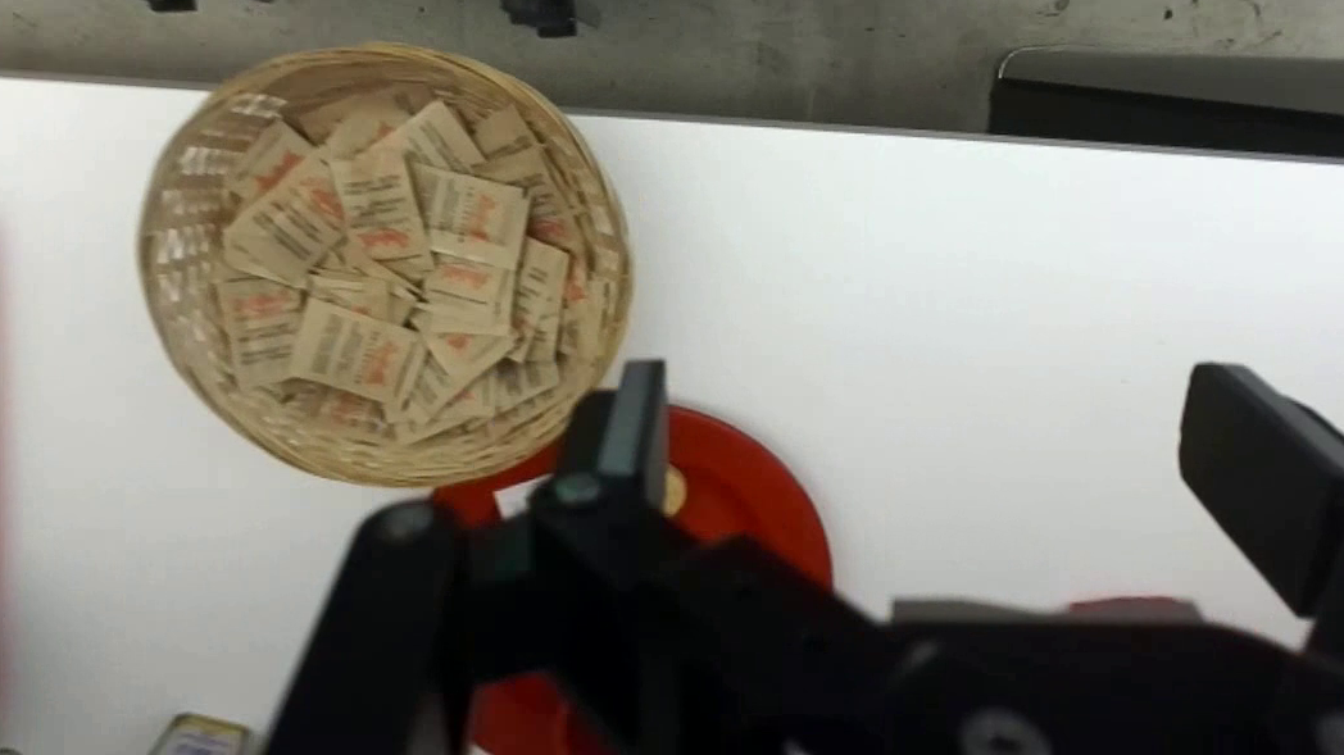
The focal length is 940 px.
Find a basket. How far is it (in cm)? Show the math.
Pixel: (299, 80)
Edges: (145, 294), (626, 239)
Size in the image = √((626 − 145)² + (294 − 239)²) = 484 px
Physical size ≈ 22.2 cm
Distance = focal length × physical size ÷ size in the image = 940 × 22.2 ÷ 484 = 43.1 cm
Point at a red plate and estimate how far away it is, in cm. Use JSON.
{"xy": [744, 500], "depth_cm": 58.0}
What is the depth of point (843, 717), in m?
0.075
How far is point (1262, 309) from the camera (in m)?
0.585
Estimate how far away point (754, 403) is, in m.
0.573
